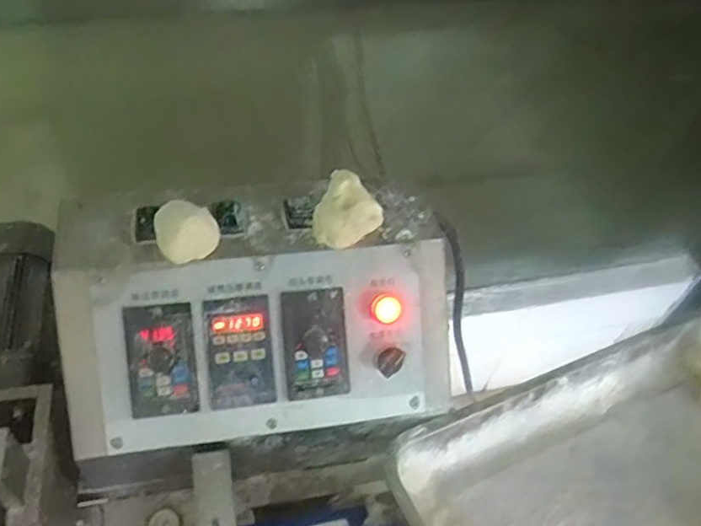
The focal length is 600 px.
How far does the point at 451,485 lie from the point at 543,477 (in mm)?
101

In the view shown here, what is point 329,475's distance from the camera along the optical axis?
64.5cm

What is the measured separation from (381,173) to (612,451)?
30.41 inches

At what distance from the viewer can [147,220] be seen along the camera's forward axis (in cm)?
52.9

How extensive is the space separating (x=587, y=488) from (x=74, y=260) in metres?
0.55

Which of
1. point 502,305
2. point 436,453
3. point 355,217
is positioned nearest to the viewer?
point 355,217

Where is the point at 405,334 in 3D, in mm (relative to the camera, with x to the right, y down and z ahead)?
(53, 68, 580)

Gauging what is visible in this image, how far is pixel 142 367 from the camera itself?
1.710ft

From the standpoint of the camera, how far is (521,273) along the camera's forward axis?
1.41 meters

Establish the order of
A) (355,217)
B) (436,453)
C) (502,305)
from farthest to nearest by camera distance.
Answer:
(502,305) > (436,453) > (355,217)

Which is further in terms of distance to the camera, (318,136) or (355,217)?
(318,136)

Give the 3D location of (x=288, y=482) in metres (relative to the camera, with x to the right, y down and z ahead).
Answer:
(-0.065, 0.230, 0.627)

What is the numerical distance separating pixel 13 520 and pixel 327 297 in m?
0.31

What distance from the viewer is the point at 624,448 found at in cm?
65.4

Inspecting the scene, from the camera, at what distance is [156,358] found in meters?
0.52

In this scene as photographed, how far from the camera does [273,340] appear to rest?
1.782 feet

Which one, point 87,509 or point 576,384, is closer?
point 87,509

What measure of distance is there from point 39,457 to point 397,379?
1.052 feet

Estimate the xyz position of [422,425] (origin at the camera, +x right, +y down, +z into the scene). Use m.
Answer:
(0.071, 0.160, 0.598)

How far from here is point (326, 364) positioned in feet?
1.83

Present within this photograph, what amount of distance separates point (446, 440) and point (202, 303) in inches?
11.17

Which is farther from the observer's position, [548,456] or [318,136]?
[318,136]

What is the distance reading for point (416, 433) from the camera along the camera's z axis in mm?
590
